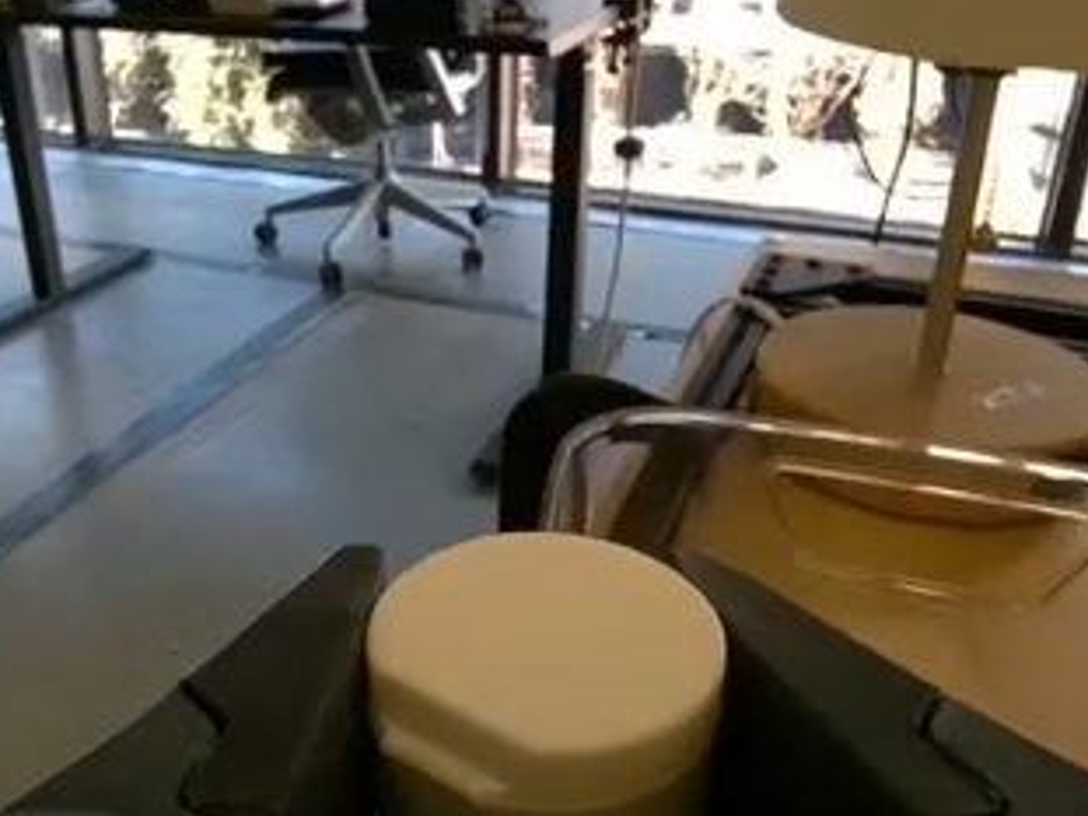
**Question:** Could a parallel gripper set to 10 millimetres close around the cream cap? Answer yes or no.
**Answer:** No

